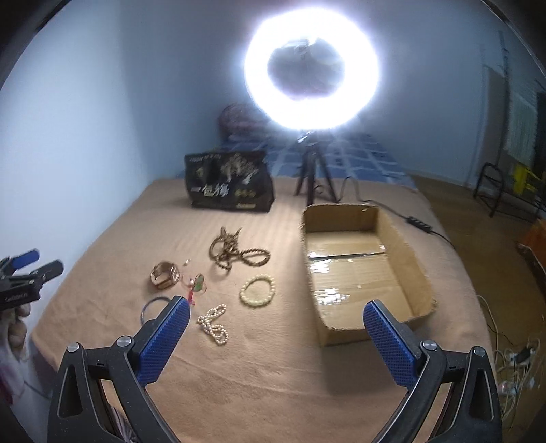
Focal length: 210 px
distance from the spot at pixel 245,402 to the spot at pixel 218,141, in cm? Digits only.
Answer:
132.5
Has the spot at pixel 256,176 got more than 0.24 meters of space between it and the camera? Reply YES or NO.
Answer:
YES
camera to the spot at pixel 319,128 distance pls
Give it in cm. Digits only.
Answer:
41.0
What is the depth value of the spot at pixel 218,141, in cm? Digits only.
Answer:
120.1
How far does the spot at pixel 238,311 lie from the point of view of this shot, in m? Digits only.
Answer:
0.307
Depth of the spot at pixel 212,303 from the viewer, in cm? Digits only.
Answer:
32.0
